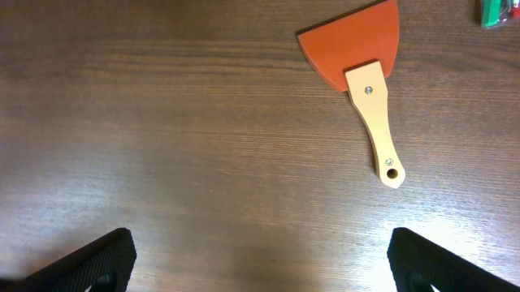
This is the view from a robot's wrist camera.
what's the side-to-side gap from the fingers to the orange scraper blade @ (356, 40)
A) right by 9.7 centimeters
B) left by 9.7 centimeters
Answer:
A) right by 9.7 centimeters
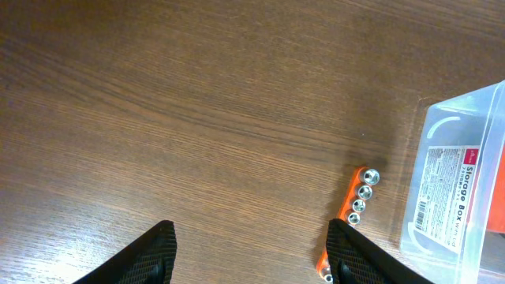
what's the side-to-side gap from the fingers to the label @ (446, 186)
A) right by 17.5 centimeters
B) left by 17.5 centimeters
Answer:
A) right by 17.5 centimeters
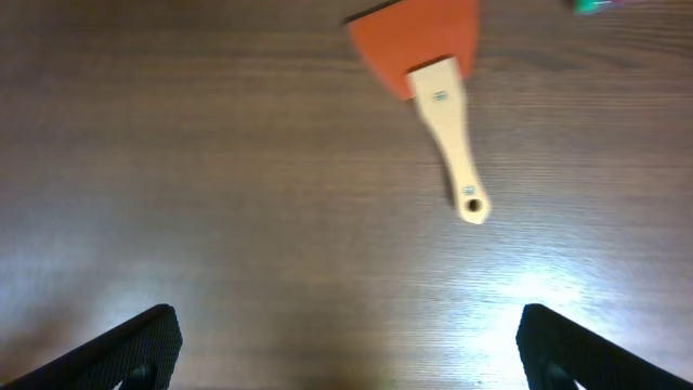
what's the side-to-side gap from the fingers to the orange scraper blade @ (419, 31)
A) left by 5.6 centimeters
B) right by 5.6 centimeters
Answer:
B) right by 5.6 centimeters
